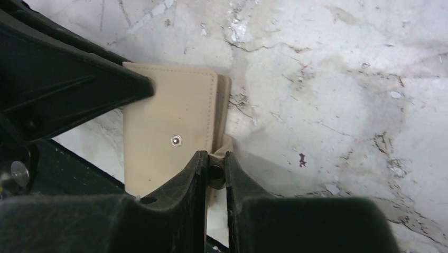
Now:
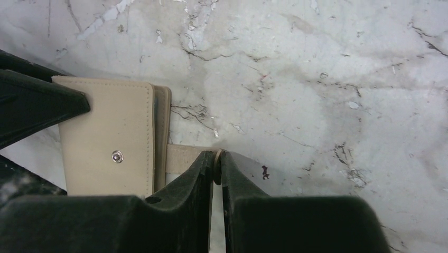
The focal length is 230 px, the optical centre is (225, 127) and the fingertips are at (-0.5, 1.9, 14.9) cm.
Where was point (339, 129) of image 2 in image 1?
[380, 118]
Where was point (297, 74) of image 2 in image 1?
[338, 64]
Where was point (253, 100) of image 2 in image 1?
[293, 90]
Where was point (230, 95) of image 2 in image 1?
[270, 85]
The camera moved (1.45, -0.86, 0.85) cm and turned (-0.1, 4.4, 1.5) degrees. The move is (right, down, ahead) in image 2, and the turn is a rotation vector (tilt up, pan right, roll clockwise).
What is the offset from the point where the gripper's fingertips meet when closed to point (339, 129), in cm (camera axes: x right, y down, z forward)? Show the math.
Match in image 1: (380, 118)
Lens distortion: small
With the camera's turn undone = (380, 118) rotated by (0.1, -4.4, -1.5) degrees = (355, 114)
Parallax in x = 355 - 339 = 16 px
Pixels from centre = 355 - 225 = 130 px
Depth = (focal length · move right - pixels from centre · move ahead) / parallax = (230 · 1.45 - 130 · 0.85) / 16 = (333.5 - 110.5) / 16 = 223 / 16 = 13.9 cm
Right of the camera = (x - centre x) · depth / focal length = (339 - 225) · 13.9 / 230 = 6.9 cm
Down from the camera = (y - centre y) · depth / focal length = (129 - 127) · 13.9 / 230 = 0.1 cm
Offset = (right, down, depth) - fingertips = (6.9, 0.1, 13.9) - (-0.5, 1.9, 14.9) = (7.4, -1.8, -1.0) cm
Would the fingertips close on that exact spot? no
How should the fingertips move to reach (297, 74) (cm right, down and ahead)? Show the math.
Match in image 1: (338, 64)
Lens distortion: small, but the point shifts too little to triangulate reliably
Depth by eye ≈ 13.2 cm
Right of the camera = (x - centre x) · depth / focal length = (297 - 225) · 13.2 / 230 = 4.1 cm
Down from the camera = (y - centre y) · depth / focal length = (74 - 127) · 13.2 / 230 = -3.0 cm
Offset = (right, down, depth) - fingertips = (4.1, -3.0, 13.2) - (-0.5, 1.9, 14.9) = (4.6, -4.9, -1.7) cm
Would the fingertips close on that exact spot? no
